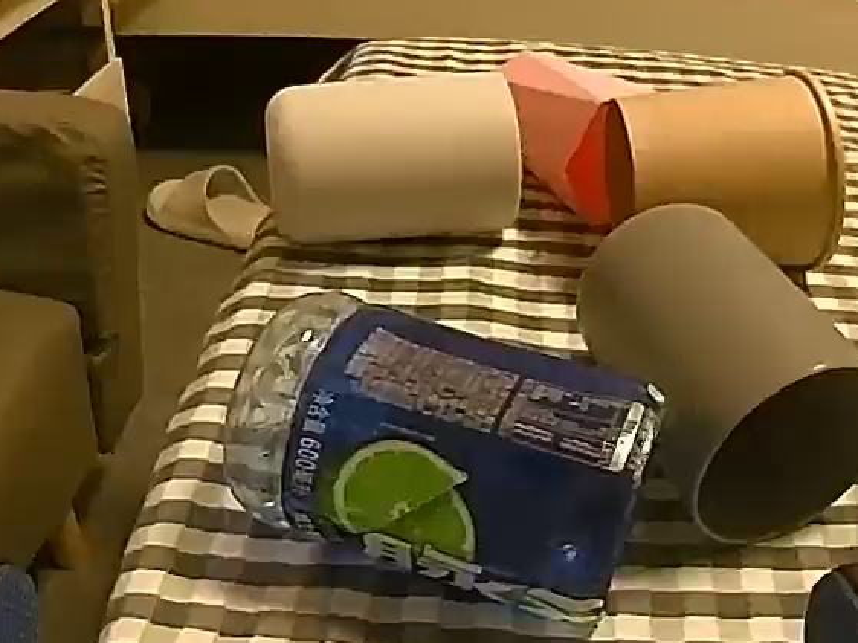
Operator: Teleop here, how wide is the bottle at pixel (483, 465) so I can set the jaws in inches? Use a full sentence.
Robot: The bottle at pixel (483, 465) has a width of 2.5 inches.
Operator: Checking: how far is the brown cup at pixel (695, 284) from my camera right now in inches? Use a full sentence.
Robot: Seen from the camera, the brown cup at pixel (695, 284) lies at a depth of 10.9 inches.
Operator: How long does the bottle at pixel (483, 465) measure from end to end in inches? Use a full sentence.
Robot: Taking its longest dimension, the bottle at pixel (483, 465) measures about 4.2 inches.
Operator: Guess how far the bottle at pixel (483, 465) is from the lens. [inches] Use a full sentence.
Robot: The distance between the camera and the bottle at pixel (483, 465) comes out to 8.8 inches.
